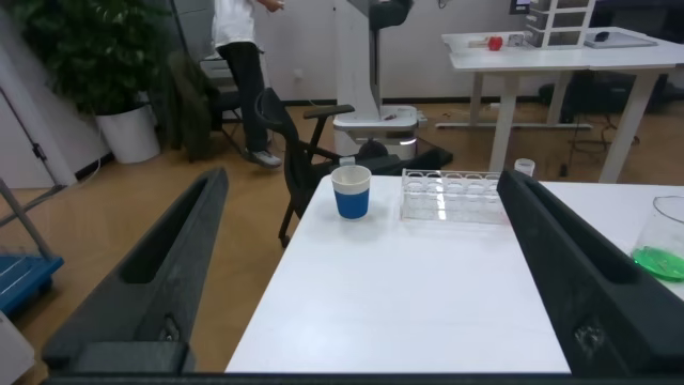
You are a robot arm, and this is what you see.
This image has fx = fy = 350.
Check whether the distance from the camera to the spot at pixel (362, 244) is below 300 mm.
no
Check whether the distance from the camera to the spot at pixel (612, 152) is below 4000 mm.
yes
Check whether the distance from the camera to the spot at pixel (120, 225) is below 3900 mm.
yes
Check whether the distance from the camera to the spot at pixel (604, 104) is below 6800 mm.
yes
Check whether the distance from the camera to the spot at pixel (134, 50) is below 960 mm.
no
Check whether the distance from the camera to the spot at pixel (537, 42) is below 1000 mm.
no
